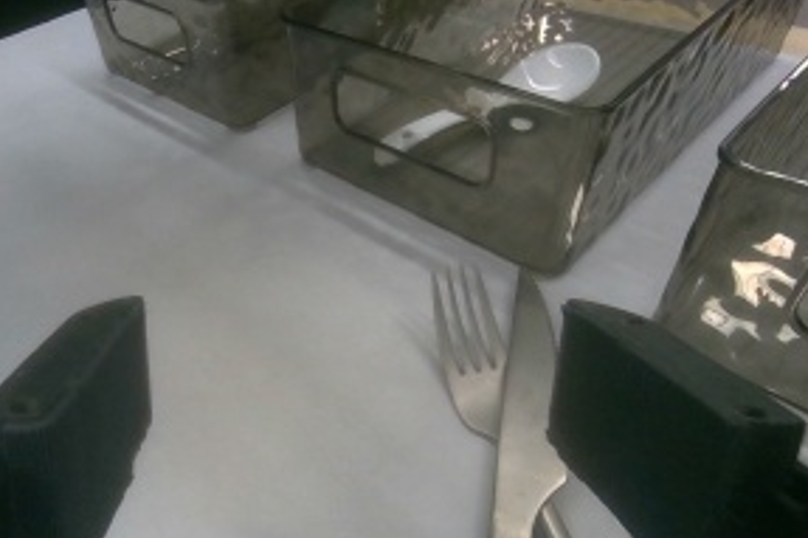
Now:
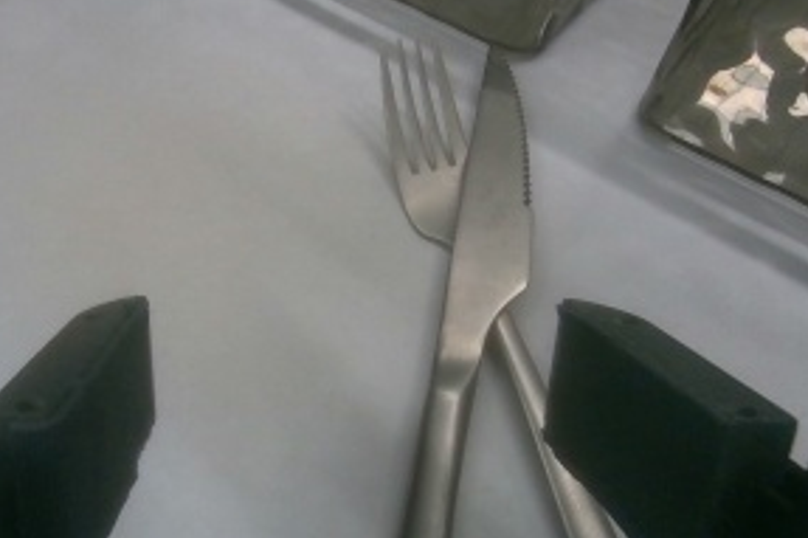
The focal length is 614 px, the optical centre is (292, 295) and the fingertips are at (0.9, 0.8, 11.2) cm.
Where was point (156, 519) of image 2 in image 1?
out of view
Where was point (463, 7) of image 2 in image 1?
[495, 234]
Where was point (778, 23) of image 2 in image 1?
[755, 269]
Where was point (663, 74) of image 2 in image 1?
[669, 297]
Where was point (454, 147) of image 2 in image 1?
[495, 352]
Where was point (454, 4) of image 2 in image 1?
[488, 231]
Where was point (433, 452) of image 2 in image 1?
out of view
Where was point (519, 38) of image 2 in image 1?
[544, 261]
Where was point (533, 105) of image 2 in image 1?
[560, 317]
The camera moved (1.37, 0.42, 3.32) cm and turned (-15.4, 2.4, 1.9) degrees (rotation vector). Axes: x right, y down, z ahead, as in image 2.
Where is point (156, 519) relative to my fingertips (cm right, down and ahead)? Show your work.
In image 1: out of view, so can't triangulate
Estimated depth ≈ 14.8 cm
Right of the camera = (x - centre x) × depth / focal length = (156 - 292) × 14.8 / 614 = -3.3 cm
Down from the camera = (y - centre y) × depth / focal length = (519 - 295) × 14.8 / 614 = 5.4 cm
Offset = (right, down, depth) - fingertips = (-3.3, 5.4, 14.8) - (0.9, 0.8, 11.2) = (-4.2, 4.6, 3.6) cm
If I closed now, would that point be between the fingertips? no
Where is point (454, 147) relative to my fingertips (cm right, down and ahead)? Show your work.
In image 1: (495, 352)
Lens distortion: small
Without the rotation = (495, 352) rotated by (15.4, -2.4, -1.9) degrees = (468, 180)
Disparity in y = 180 - 147 = 33 px
Pixels from centre = 180 - 295 = -115 px
Depth = (focal length × move down - pixels from centre × move ahead) / disparity = (614 × 0.42 - (-115) × 3.32) / 33 = (257.88 - (-381.8)) / 33 = 639.68 / 33 = 19.4 cm
Right of the camera = (x - centre x) × depth / focal length = (454 - 292) × 19.4 / 614 = 5.1 cm
Down from the camera = (y - centre y) × depth / focal length = (147 - 295) × 19.4 / 614 = -4.7 cm
Offset = (right, down, depth) - fingertips = (5.1, -4.7, 19.4) - (0.9, 0.8, 11.2) = (4.2, -5.5, 8.2) cm
If I closed now, would that point be between the fingertips? no
